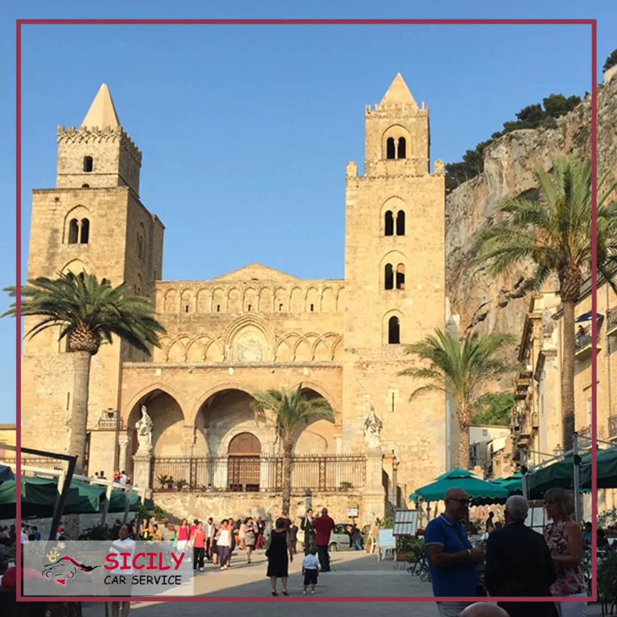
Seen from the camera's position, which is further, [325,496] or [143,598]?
[325,496]

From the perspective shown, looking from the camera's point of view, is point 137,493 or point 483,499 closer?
point 483,499

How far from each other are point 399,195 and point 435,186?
5.05 ft

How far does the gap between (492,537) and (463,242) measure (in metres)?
68.6

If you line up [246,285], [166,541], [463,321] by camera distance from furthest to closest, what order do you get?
[463,321], [246,285], [166,541]

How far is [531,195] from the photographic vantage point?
65.8 m

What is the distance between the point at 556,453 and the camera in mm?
25422

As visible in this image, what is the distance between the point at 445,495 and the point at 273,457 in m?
29.4

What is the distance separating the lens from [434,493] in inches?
694

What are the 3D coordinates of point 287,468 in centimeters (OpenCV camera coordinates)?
(-70, 526, 3294)

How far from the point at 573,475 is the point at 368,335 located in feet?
96.7

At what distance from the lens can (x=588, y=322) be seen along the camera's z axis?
28.6 metres

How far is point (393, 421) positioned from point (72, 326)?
16753 mm

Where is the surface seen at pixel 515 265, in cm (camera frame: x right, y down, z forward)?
(1283, -267, 6222)

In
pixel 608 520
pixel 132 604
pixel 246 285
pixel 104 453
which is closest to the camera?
pixel 132 604

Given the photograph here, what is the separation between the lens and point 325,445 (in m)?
41.3

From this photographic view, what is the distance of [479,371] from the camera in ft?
109

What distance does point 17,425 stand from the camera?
6184mm

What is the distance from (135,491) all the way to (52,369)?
16697mm

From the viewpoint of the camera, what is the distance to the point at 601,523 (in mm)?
22688

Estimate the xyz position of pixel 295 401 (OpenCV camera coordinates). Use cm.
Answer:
(-48, 332, 3591)

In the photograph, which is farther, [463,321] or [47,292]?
[463,321]

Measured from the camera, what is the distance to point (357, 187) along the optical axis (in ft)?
139
